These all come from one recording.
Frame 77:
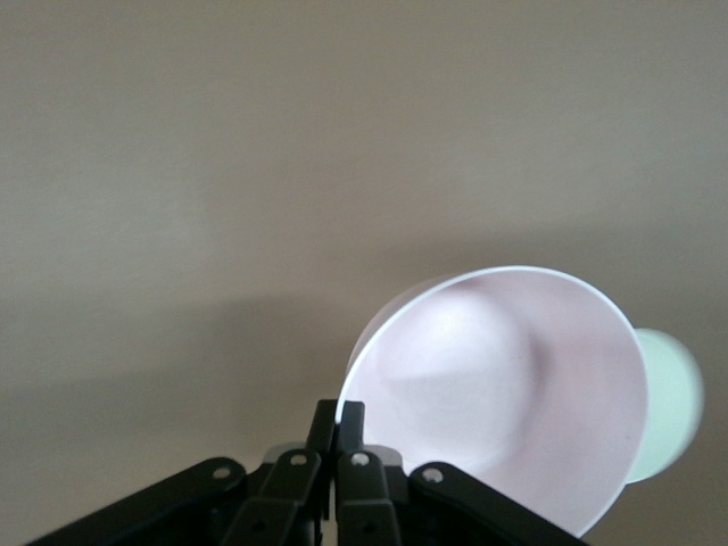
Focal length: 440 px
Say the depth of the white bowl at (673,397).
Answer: around 33.5 centimeters
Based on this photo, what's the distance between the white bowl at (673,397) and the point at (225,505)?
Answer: around 35.5 centimeters
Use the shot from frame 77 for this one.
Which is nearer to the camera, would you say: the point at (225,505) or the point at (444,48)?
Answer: the point at (225,505)
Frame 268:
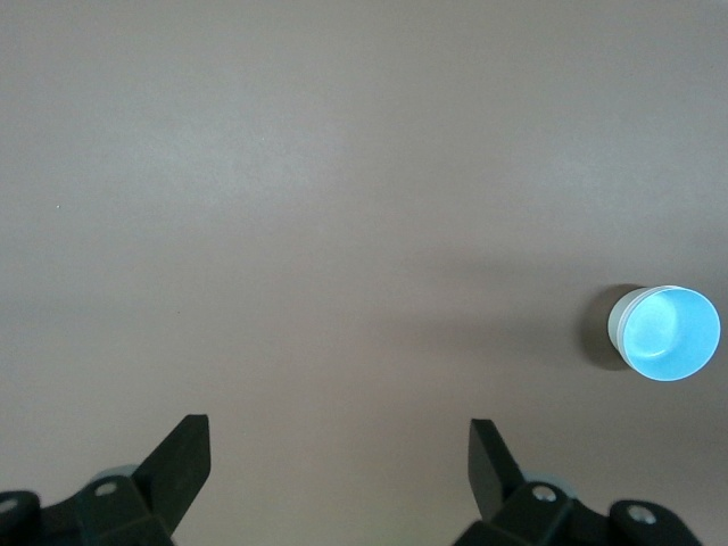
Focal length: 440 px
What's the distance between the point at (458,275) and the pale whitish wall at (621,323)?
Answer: around 20.8 centimeters
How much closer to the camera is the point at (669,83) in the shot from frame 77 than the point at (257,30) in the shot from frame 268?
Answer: 18.5 centimeters
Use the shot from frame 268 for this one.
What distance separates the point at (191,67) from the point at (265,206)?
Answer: around 19.2 centimeters
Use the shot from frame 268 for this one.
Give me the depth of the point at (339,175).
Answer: around 56.6 centimeters
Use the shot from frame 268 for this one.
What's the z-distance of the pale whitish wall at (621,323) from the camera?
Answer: around 54.4 centimeters
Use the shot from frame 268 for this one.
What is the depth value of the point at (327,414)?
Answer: around 61.5 centimeters
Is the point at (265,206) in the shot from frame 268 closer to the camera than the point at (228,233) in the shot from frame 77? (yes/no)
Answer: no
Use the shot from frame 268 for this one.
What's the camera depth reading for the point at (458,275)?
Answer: around 58.6 centimeters
